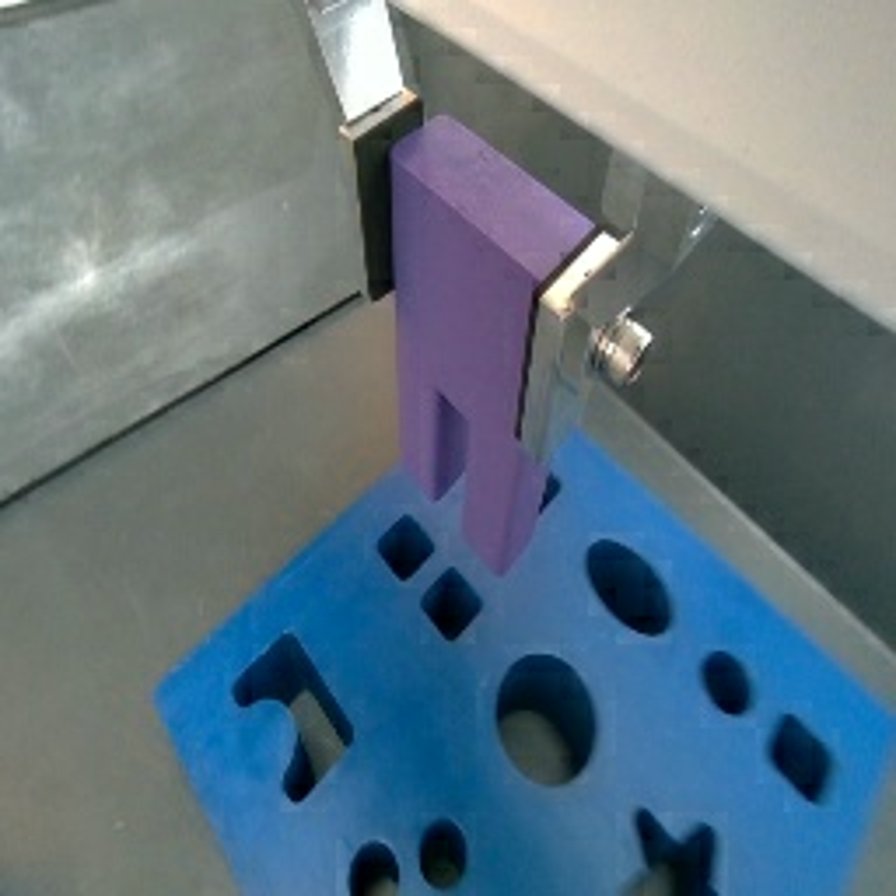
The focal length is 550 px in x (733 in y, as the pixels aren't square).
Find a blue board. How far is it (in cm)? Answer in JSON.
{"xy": [687, 726], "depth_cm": 22.8}
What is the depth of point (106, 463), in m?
0.355
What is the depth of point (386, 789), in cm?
21.4
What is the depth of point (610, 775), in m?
0.218
